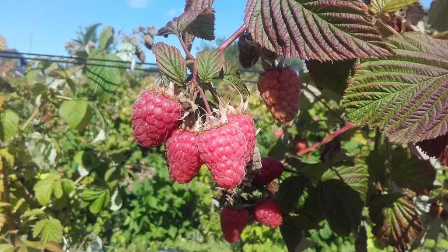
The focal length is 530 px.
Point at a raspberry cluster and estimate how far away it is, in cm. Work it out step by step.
Pixel: (211, 152)
Edge pixels: (142, 92), (281, 218)
Span in the image = √((281 − 142)² + (218 − 92)²) = 188 px
Physical span ≈ 6.8 cm
Depth = focal length × physical span ÷ span in the image = 530 × 6.8 ÷ 188 = 19.2 cm
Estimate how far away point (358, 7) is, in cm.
17.1
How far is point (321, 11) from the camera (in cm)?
17.8
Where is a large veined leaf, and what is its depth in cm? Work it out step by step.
Pixel: (394, 219)
Edge pixels: (379, 195), (406, 247)
Span in the image = √((406 − 379)² + (247 − 195)²) = 59 px
Physical span ≈ 3.1 cm
Depth = focal length × physical span ÷ span in the image = 530 × 3.1 ÷ 59 = 27.8 cm
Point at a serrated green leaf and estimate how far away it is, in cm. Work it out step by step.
Pixel: (344, 204)
Edge pixels: (327, 179), (351, 231)
Span in the image = √((351 − 327)² + (231 − 179)²) = 57 px
Physical span ≈ 2.8 cm
Depth = focal length × physical span ÷ span in the image = 530 × 2.8 ÷ 57 = 26.0 cm
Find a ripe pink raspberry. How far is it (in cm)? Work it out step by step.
Pixel: (224, 154)
Edge pixels: (217, 127), (232, 189)
Span in the image = √((232 − 217)² + (189 − 127)²) = 64 px
Physical span ≈ 2.2 cm
Depth = focal length × physical span ÷ span in the image = 530 × 2.2 ÷ 64 = 18.2 cm
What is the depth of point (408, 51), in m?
0.199
